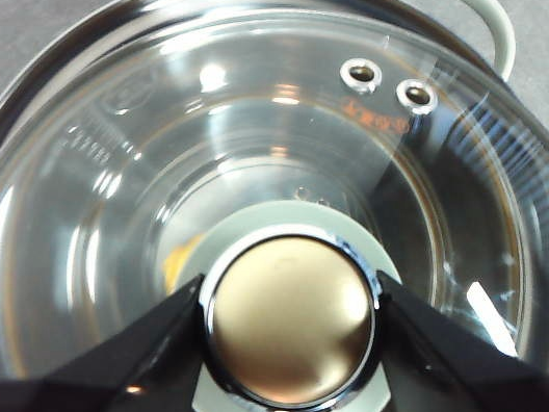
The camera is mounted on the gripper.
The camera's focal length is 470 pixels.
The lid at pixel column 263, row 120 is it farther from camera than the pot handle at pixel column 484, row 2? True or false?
false

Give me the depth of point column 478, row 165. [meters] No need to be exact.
0.16 meters

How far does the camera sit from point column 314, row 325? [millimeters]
106 millimeters

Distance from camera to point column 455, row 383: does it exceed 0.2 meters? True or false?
false

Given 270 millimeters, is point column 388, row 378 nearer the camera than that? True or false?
true

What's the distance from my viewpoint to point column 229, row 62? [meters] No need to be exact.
0.16 meters

